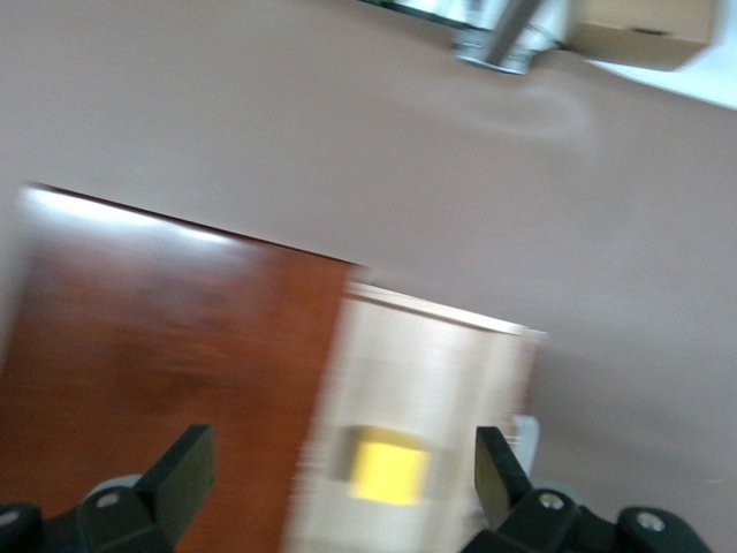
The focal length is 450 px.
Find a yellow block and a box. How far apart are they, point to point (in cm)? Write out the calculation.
Yellow block: pixel (389, 461), depth ~ 40.7 cm
Box: pixel (643, 33), depth ~ 51.9 cm
Gap in the image plane ~ 54.6 cm
Depth gap = 51.9 - 40.7 = 11.2 cm
Straight-line distance = sqrt(gap in the image plane**2 + depth gap**2) = sqrt(54.6**2 + 11.2**2) = 55.7 cm
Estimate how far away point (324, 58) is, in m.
0.56
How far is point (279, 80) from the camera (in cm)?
56.1
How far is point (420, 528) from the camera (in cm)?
43.3
